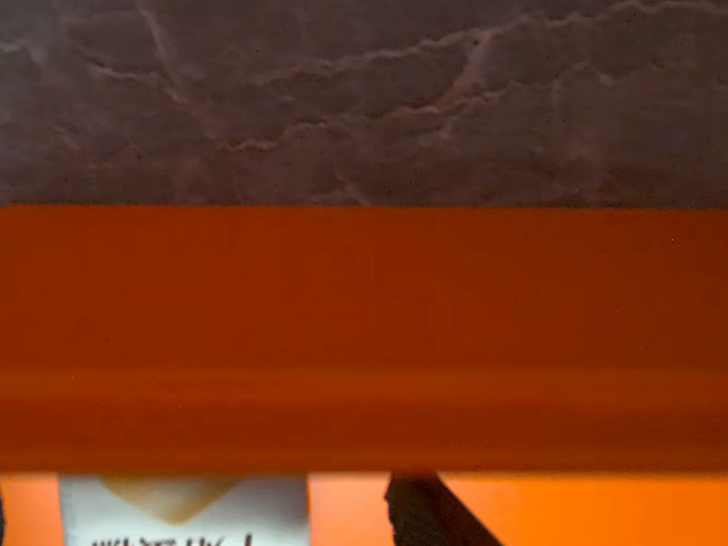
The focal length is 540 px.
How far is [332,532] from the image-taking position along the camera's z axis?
0.407ft

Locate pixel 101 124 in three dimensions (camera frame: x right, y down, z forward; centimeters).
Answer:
(-4.5, -2.4, 8.4)

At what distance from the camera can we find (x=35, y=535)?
0.349 feet

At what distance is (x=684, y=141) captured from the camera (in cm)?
11.4

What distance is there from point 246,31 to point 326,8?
14 millimetres

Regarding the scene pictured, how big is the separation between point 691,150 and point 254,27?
0.259 ft

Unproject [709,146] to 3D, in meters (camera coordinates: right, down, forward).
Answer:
(0.057, -0.022, 0.115)

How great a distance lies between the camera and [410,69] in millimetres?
96

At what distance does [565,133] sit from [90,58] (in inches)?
3.28

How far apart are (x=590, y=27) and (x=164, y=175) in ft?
0.246

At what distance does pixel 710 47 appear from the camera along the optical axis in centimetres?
10.8

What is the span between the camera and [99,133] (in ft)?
0.278

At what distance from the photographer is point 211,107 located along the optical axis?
89 mm

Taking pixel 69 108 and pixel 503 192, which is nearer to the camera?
pixel 69 108

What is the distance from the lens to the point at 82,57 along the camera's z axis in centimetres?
8.0

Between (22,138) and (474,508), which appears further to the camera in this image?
(474,508)

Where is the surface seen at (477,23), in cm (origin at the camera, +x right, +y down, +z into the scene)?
(1.8, -3.9, 9.6)

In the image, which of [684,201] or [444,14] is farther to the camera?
[684,201]

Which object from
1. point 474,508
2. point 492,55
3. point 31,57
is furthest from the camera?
point 474,508

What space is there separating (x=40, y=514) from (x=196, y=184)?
72 mm

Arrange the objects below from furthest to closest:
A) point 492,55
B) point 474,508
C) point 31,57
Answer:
point 474,508
point 492,55
point 31,57

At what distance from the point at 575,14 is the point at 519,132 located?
20mm

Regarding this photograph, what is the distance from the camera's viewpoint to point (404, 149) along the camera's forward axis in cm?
10.1
